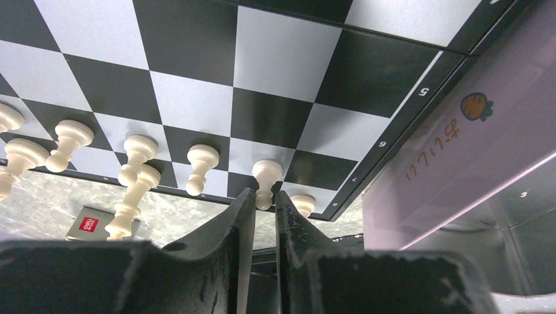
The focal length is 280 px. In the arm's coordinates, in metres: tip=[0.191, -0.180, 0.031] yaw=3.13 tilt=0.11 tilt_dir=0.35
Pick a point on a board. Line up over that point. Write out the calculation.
Board: at (296, 84)
Spot straight below the gripper: (268, 173)
Offset right in the image: about 0.011 m
Offset up in the image: about 0.063 m
Image right, in the arm's axes = (cos(yaw), sin(yaw)) = (cos(3.13), sin(3.13)) = (-1.000, 0.012)
Image up, in the arm's axes = (-sin(yaw), cos(yaw)) = (-0.012, -1.000)
Move = offset right * image right + offset up * image up = 0.011 * (-1.000, 0.012) + 0.063 * (-0.012, -1.000) = (-0.012, -0.063) m
Target = tip + move = (0.191, -0.180) + (-0.012, -0.063) = (0.179, -0.243) m
Length of the move = sqrt((-0.012)^2 + (-0.063)^2) = 0.064 m
Already lined up (within 0.02 m)? 0.064 >= 0.02, so no
